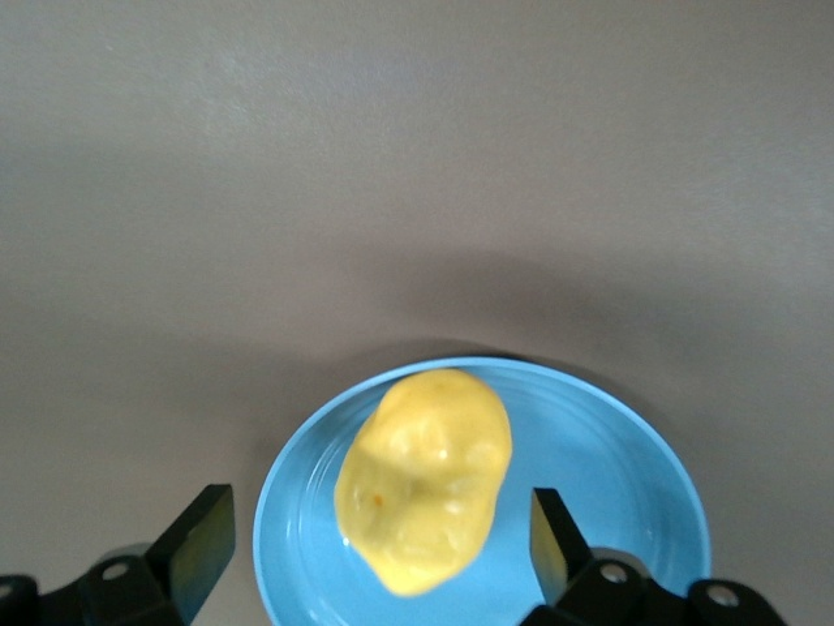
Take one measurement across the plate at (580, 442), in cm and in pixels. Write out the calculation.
Physical size: about 18.1 cm
Opposite edges: (262, 491), (695, 491)
Size in pixels = 695 - 262 = 433 px
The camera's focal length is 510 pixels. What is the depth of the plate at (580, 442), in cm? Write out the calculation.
Depth = focal length * physical size / size in pixels = 510 * 18.1 / 433 = 21.3 cm
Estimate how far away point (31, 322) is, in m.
0.234
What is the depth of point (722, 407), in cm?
21.8
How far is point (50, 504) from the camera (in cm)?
25.6
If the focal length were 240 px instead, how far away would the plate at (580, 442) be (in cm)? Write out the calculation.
Depth = focal length * physical size / size in pixels = 240 * 18.1 / 433 = 10.0 cm
